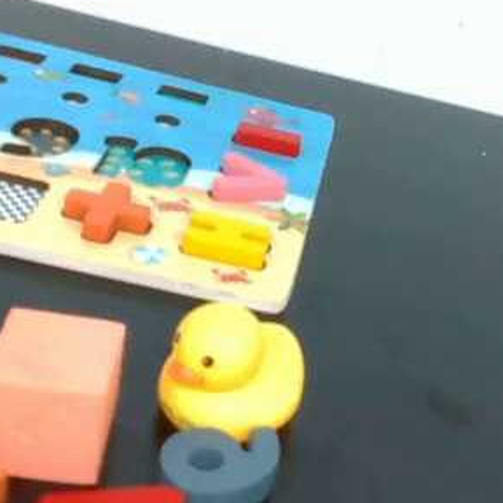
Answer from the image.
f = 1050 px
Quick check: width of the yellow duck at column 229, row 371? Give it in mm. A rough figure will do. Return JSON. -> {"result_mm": 44}
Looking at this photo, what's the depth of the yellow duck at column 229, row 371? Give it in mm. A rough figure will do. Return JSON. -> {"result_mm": 311}
